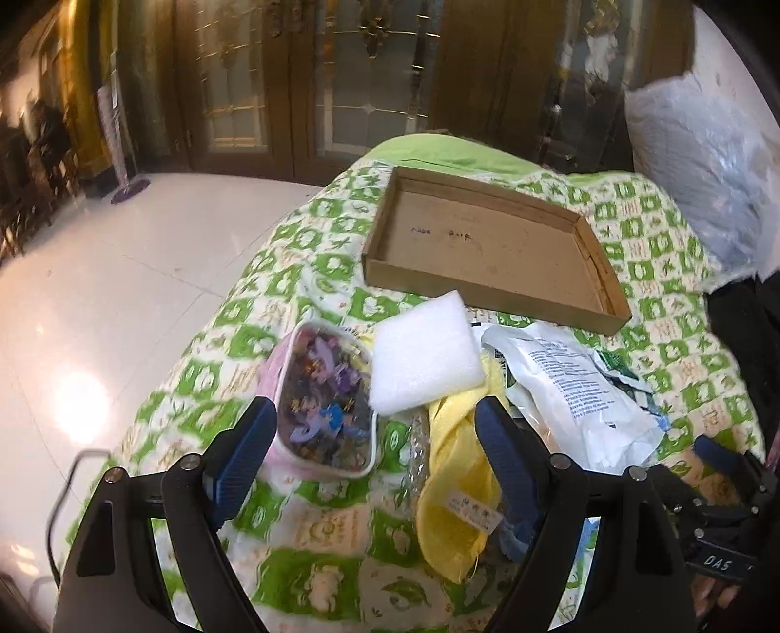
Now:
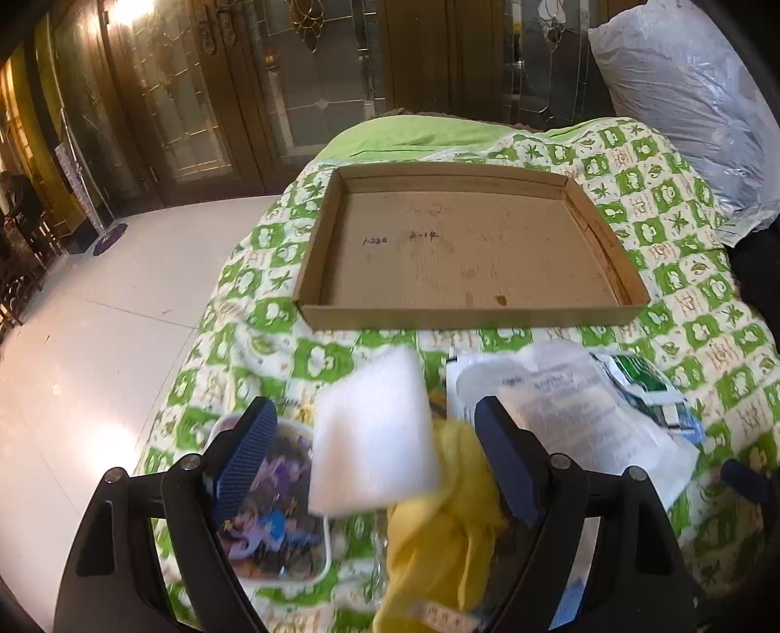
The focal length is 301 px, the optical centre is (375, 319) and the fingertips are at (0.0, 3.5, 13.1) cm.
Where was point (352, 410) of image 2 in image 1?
[415, 329]
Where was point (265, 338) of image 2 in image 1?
[328, 281]
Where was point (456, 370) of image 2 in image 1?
[480, 330]
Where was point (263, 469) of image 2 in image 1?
[330, 369]
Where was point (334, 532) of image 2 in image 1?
[377, 436]
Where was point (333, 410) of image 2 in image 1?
[398, 329]
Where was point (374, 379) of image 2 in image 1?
[432, 309]
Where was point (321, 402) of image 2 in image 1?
[382, 326]
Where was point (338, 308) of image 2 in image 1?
[395, 266]
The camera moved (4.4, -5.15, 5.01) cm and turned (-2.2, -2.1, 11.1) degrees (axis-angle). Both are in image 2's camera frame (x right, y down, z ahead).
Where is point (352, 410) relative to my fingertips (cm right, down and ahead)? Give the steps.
Same point in image 1: (415, 329)
Lens distortion: small
Without the rotation = (415, 329) rotated by (2.2, 2.1, -11.1) degrees = (426, 309)
Shift in y = 309 - 410 = -101 px
Pixels from centre = 309 - 319 = -10 px
Depth = (focal length * move down - pixels from centre * move ahead) / shift = (301 * (-5.15) - (-10) * 5.01) / (-101) = (-1550.15 - (-50.1)) / (-101) = -1500.05 / (-101) = 14.9 cm
Right of the camera ≈ -1.1 cm
Down from the camera ≈ 4.7 cm
From the fingertips = (right, down, depth) - fingertips = (-1.1, 4.7, 14.9) - (0.0, 3.5, 13.1) = (-1.1, 1.2, 1.8) cm
Between the fingers? maybe
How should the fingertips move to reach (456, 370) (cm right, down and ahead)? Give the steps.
Same point in image 1: (480, 330)
Lens distortion: small
Without the rotation = (480, 330) rotated by (2.2, 2.1, -11.1) degrees = (492, 297)
Shift in y = 297 - 370 = -73 px
Pixels from centre = 297 - 319 = -22 px
Depth = (focal length * move down - pixels from centre * move ahead) / shift = (301 * (-5.15) - (-22) * 5.01) / (-73) = (-1550.15 - (-110.22)) / (-73) = -1439.93 / (-73) = 19.7 cm
Right of the camera ≈ 5.5 cm
Down from the camera ≈ 3.5 cm
From the fingertips = (right, down, depth) - fingertips = (5.5, 3.5, 19.7) - (0.0, 3.5, 13.1) = (5.5, 0.0, 6.6) cm
Between the fingers? no
